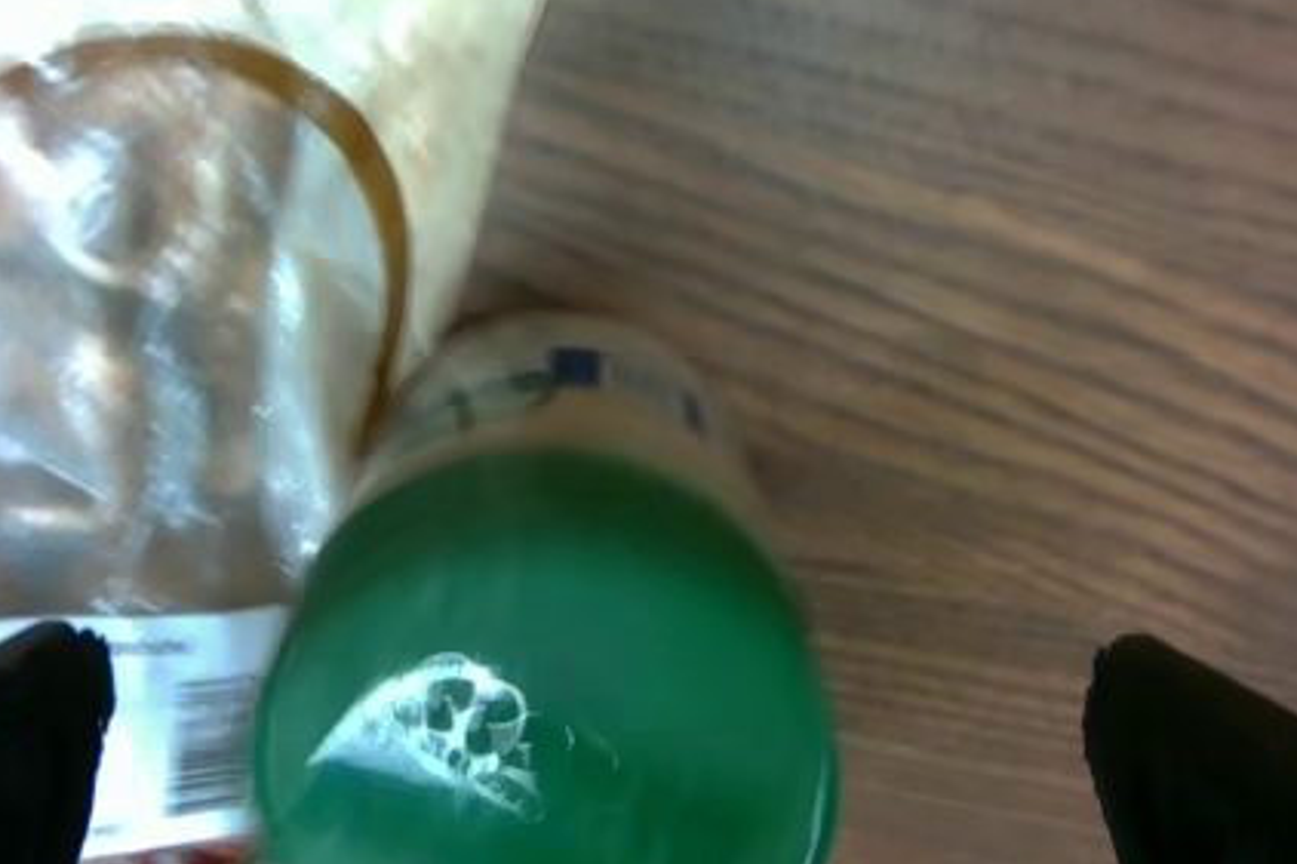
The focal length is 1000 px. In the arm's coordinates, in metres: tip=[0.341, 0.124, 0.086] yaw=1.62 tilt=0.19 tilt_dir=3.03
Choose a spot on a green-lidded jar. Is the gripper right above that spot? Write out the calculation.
Green-lidded jar: at (545, 708)
Spot straight below the gripper: (612, 682)
Offset right in the image ≈ -0.007 m
Offset up in the image ≈ -0.002 m
Image right, in the arm's axes = (cos(yaw), sin(yaw)) = (cos(1.62), sin(1.62)) = (-0.049, 0.999)
Image up, in the arm's axes = (-sin(yaw), cos(yaw)) = (-0.999, -0.049)
Move = offset right · image right + offset up · image up = -0.007 · (-0.049, 0.999) + (-0.002) · (-0.999, -0.049) = (0.002, -0.007) m
Target = tip + move = (0.341, 0.124) + (0.002, -0.007) = (0.343, 0.117) m
Distance to move = √(0.002² + (-0.007)²) = 0.007 m
Lined up (within 0.02 m)? 0.007 < 0.02, so yes
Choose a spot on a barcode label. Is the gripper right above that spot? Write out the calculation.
Barcode label: at (210, 702)
Spot straight below the gripper: (612, 682)
Offset right in the image ≈ -0.066 m
Offset up in the image ≈ -0.048 m
Image right, in the arm's axes = (cos(yaw), sin(yaw)) = (cos(1.62), sin(1.62)) = (-0.049, 0.999)
Image up, in the arm's axes = (-sin(yaw), cos(yaw)) = (-0.999, -0.049)
Move = offset right · image right + offset up · image up = -0.066 · (-0.049, 0.999) + (-0.048) · (-0.999, -0.049) = (0.051, -0.064) m
Target = tip + move = (0.341, 0.124) + (0.051, -0.064) = (0.392, 0.060) m
Distance to move = √(0.051² + (-0.064)²) = 0.082 m
Lined up (within 0.02 m)? 0.082 ≥ 0.02, so no
